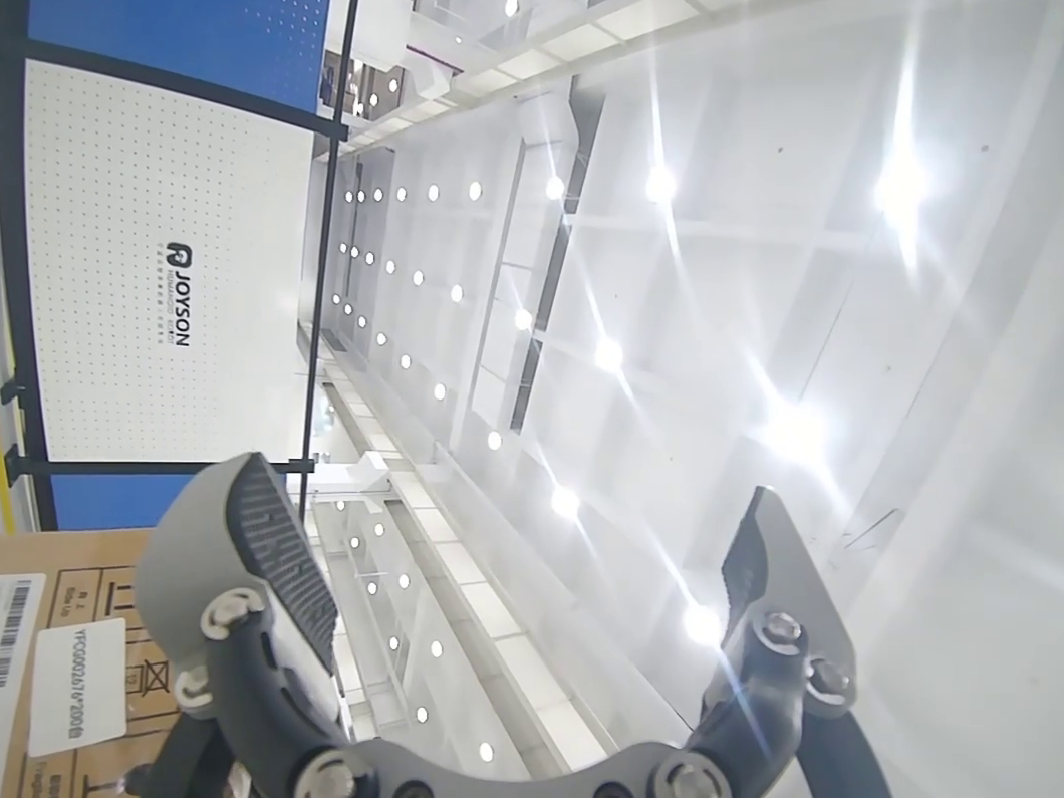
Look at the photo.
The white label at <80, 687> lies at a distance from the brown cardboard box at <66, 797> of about 39 millimetres.
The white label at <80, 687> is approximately 31 millimetres in width.
